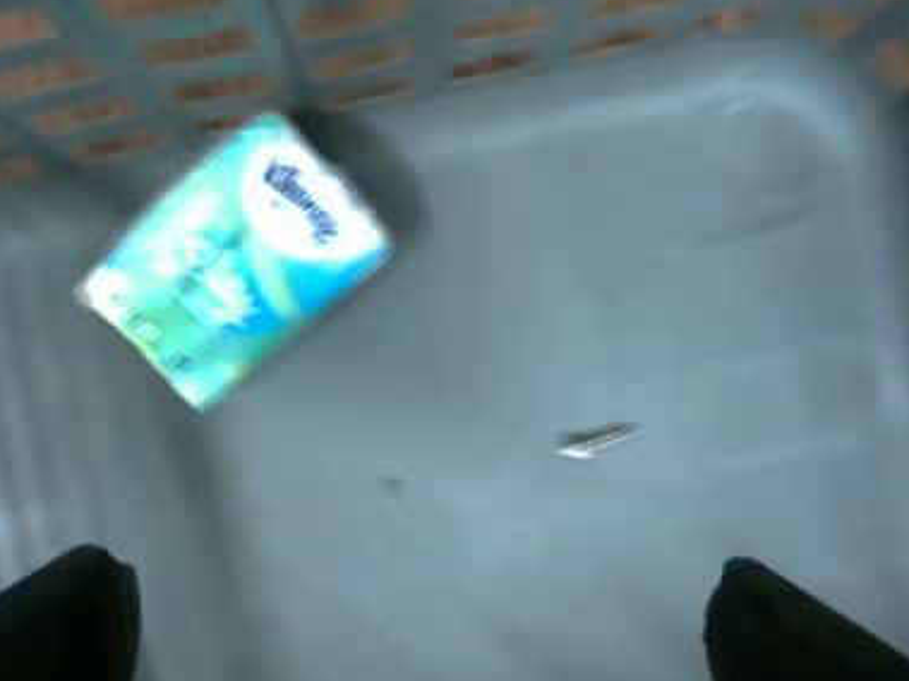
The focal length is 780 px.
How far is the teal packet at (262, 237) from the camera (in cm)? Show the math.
Real span ≈ 7.4 cm
Edges: (139, 349), (336, 171)
Span in pixels = sqrt((336 - 139)^2 + (349 - 171)^2) = 266 px
Distance from the camera = focal length * real span / span in pixels = 780 * 7.4 / 266 = 21.7 cm
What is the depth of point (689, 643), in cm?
24.7
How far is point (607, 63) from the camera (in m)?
0.236
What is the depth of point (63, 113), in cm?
19.5
